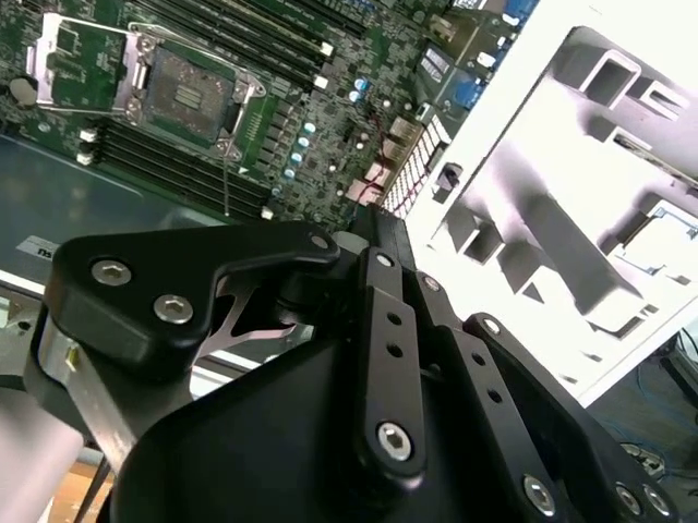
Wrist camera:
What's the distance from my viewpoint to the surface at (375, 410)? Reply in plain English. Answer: The z-distance from the camera to the surface at (375, 410) is 69 mm.
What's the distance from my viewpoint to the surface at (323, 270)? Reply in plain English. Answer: The z-distance from the camera to the surface at (323, 270) is 112 mm.
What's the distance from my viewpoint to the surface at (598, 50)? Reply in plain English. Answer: The z-distance from the camera to the surface at (598, 50) is 288 mm.
